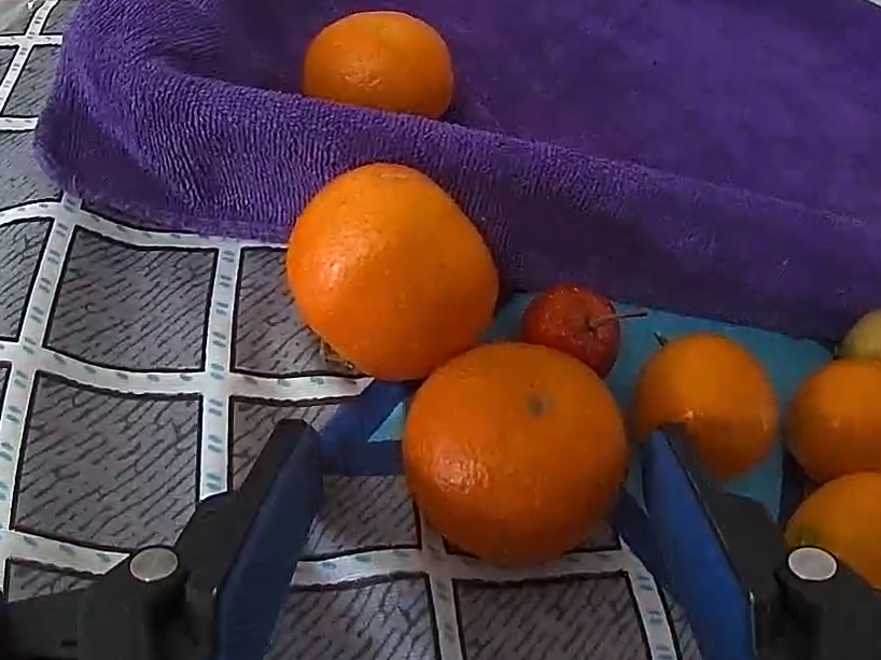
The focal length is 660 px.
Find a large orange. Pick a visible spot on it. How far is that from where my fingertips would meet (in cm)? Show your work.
Where the fingertips would meet: pixel (480, 438), depth ≈ 13.1 cm
Large orange: pixel (513, 466), depth ≈ 10.3 cm
Ahead = object depth − fingertip depth = 10.3 − 13.1 = -2.8 cm
Right of the fingertips ≈ 0.5 cm
Down from the fingertips ≈ -0.3 cm
Straight-line distance = √(ahead² + right² + down²) = √((-2.8)² + 0.5² + (-0.3)²) = 2.9 cm
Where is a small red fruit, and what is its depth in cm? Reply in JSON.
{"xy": [572, 326], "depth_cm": 13.5}
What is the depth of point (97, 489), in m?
0.10
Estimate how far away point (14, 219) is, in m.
0.13
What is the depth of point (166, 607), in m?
0.07
